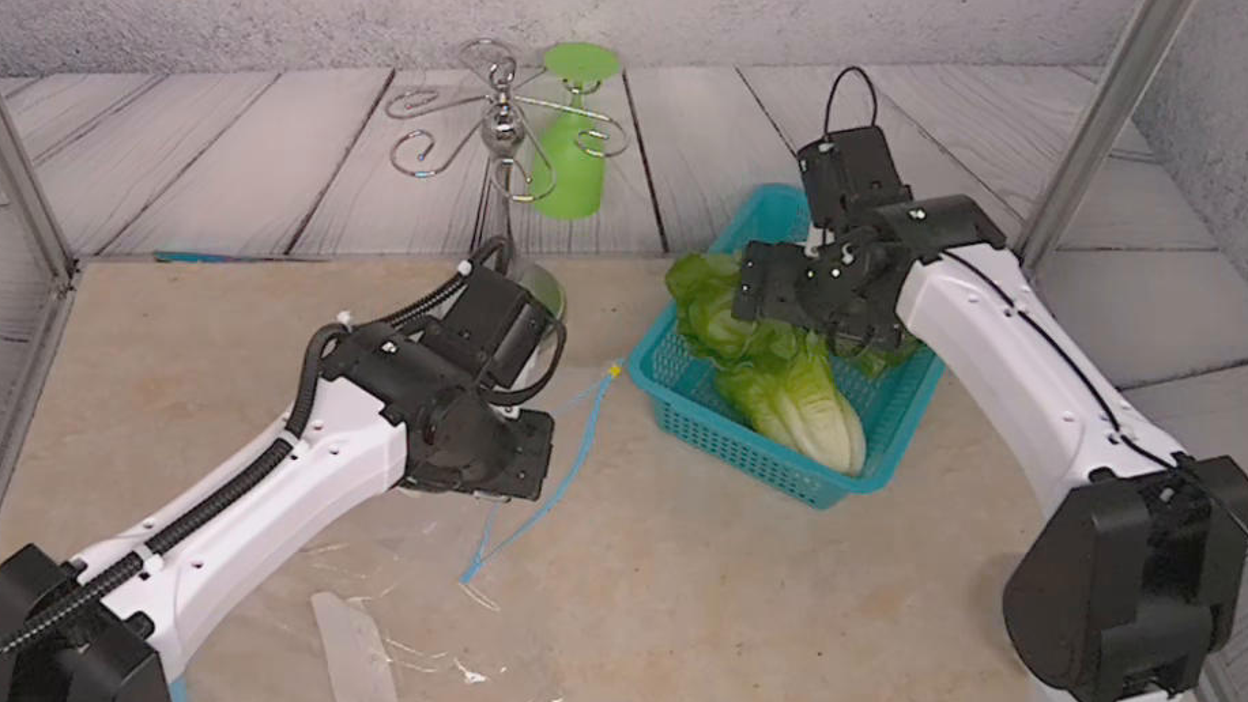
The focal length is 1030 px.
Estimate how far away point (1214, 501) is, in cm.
50.9
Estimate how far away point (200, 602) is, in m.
0.477
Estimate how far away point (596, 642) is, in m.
0.930
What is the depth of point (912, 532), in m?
0.995
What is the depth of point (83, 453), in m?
1.066
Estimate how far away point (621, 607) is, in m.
0.948
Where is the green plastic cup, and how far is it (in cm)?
(568, 161), 108.3 cm
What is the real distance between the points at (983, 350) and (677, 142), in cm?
61.0
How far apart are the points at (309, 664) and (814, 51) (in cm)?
78.6
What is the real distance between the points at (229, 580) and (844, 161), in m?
0.502
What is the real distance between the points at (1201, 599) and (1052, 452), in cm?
10.1
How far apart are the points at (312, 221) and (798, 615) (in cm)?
70.2
